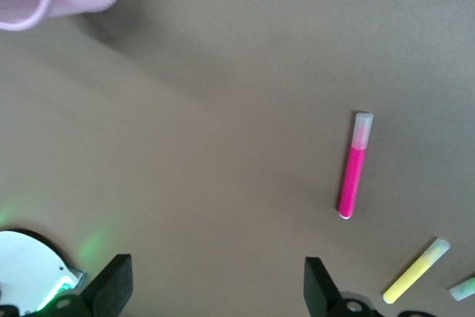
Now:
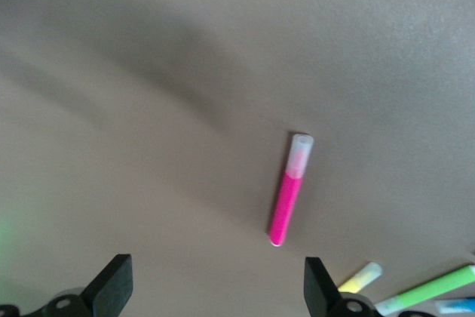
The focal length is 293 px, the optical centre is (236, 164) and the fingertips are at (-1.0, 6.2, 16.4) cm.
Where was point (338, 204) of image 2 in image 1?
[400, 175]
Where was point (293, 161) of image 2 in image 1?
[357, 135]
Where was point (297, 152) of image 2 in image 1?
[360, 126]
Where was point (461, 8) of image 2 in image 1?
out of view
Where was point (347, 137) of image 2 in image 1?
[403, 112]
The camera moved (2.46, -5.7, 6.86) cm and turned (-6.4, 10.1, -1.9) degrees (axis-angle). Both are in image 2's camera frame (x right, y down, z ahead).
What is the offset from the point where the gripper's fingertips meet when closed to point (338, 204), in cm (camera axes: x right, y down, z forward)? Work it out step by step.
In image 1: (400, 175)
Lens distortion: small
Without the rotation = (400, 175) rotated by (6.4, -10.1, 1.9) degrees = (338, 147)
Shift in y = 147 − 204 = -57 px
Pixels from centre = 147 − 164 = -17 px
Depth = (focal length × move down − pixels from centre × move ahead) / shift = (293 × (-5.7) − (-17) × 6.86) / (-57) = (-1670.1 − (-116.62)) / (-57) = -1553.48 / (-57) = 27.3 cm
Right of the camera = (x − centre x) × depth / focal length = (338 − 236) × 27.3 / 293 = 9.5 cm
Down from the camera = (y − centre y) × depth / focal length = (204 − 164) × 27.3 / 293 = 3.7 cm
Offset = (right, down, depth) − fingertips = (9.5, 3.7, 27.3) − (-1.0, 6.2, 16.4) = (10.5, -2.5, 10.9) cm
Between the fingers? no
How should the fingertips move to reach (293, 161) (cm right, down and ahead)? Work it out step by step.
In image 1: (357, 135)
Lens distortion: small
Without the rotation = (357, 135) rotated by (6.4, -10.1, 1.9) degrees = (303, 107)
Shift in y = 107 − 161 = -54 px
Pixels from centre = 107 − 164 = -57 px
Depth = (focal length × move down − pixels from centre × move ahead) / shift = (293 × (-5.7) − (-57) × 6.86) / (-54) = (-1670.1 − (-391.02)) / (-54) = -1279.08 / (-54) = 23.7 cm
Right of the camera = (x − centre x) × depth / focal length = (293 − 236) × 23.7 / 293 = 4.6 cm
Down from the camera = (y − centre y) × depth / focal length = (161 − 164) × 23.7 / 293 = -0.2 cm
Offset = (right, down, depth) − fingertips = (4.6, -0.2, 23.7) − (-1.0, 6.2, 16.4) = (5.6, -6.4, 7.3) cm
Between the fingers? no
